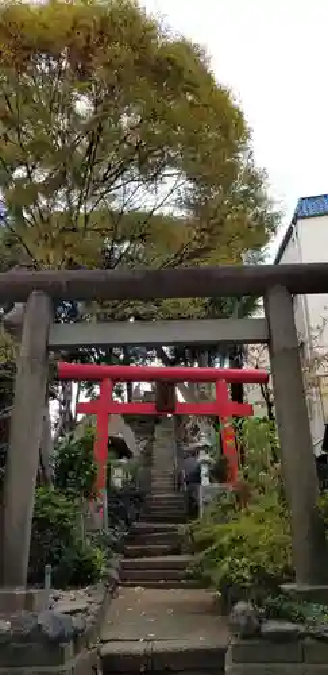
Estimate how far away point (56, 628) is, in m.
5.406
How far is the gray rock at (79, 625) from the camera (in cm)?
600.4
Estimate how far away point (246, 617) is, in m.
5.438
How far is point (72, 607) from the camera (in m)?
7.025
